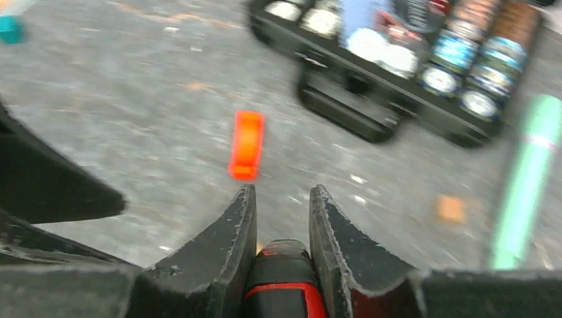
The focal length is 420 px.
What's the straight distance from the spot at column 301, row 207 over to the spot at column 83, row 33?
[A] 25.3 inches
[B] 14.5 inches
B
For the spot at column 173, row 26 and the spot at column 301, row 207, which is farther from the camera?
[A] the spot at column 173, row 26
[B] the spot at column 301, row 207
A
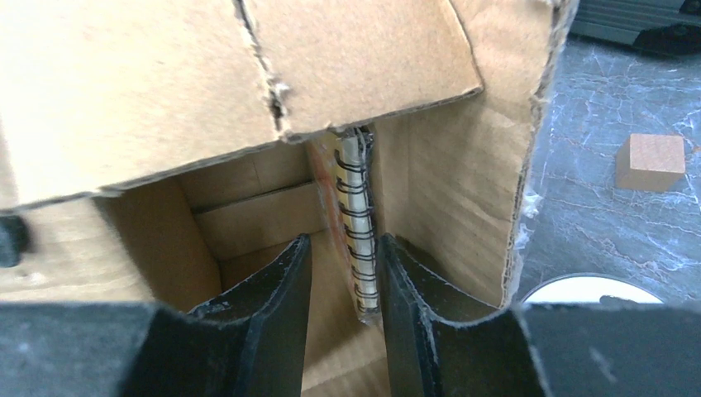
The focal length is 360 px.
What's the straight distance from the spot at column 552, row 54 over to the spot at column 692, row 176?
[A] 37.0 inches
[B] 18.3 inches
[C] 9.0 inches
C
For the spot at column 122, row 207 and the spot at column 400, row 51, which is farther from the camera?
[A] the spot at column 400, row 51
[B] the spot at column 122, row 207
B
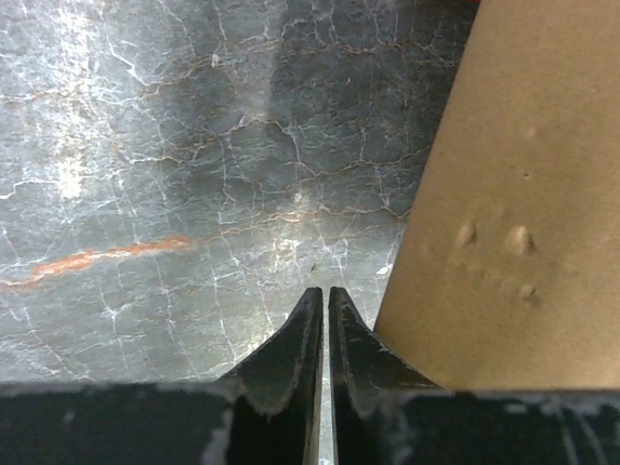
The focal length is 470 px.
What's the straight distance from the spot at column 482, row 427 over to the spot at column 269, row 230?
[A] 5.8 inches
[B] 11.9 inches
A
